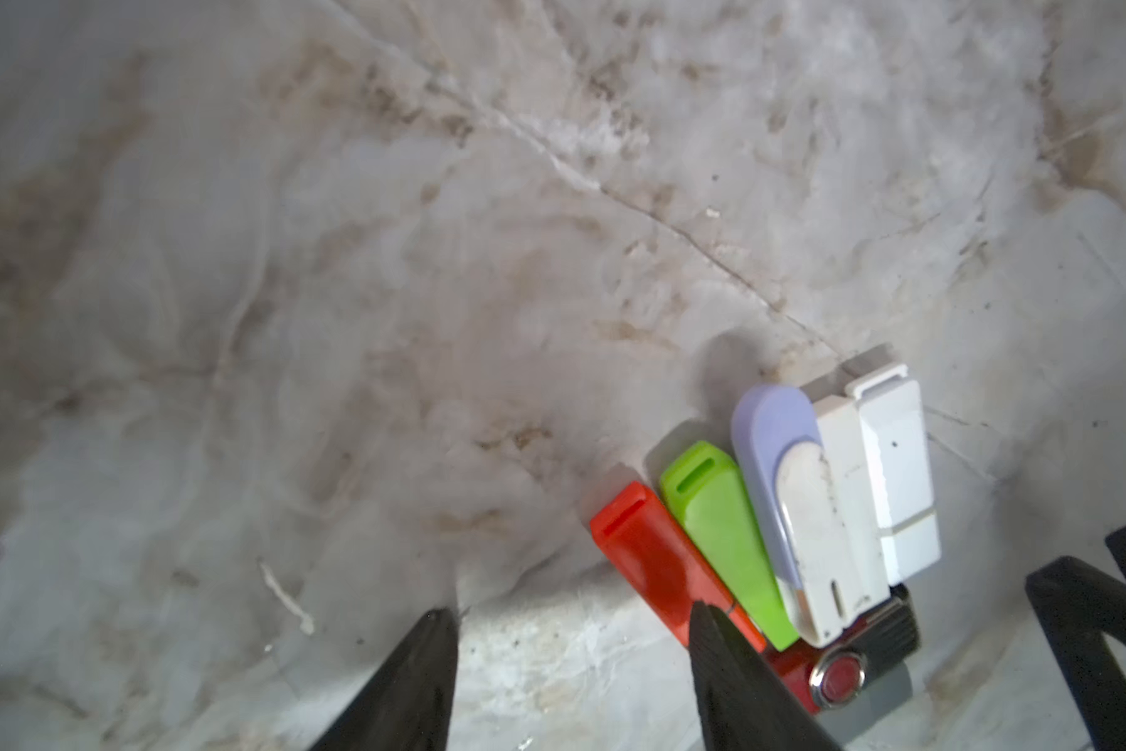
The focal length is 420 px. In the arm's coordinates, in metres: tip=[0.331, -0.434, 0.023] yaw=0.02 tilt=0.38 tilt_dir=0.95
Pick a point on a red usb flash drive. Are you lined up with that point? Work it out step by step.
Red usb flash drive: pixel (637, 532)
Spot straight below the gripper: (574, 620)
Offset right in the image ≈ 0.011 m
Offset up in the image ≈ 0.023 m
Image right, in the arm's axes = (cos(yaw), sin(yaw)) = (cos(0.02), sin(0.02)) = (1.000, 0.020)
Image up, in the arm's axes = (-sin(yaw), cos(yaw)) = (-0.020, 1.000)
Move = offset right × image right + offset up × image up = 0.011 × (1.000, 0.020) + 0.023 × (-0.020, 1.000) = (0.011, 0.023) m
Target = tip + move = (0.331, -0.434) + (0.011, 0.023) = (0.342, -0.411) m
Length of the move = √(0.011² + 0.023²) = 0.025 m
Lined up (within 0.02 m)? 0.025 ≥ 0.02, so no
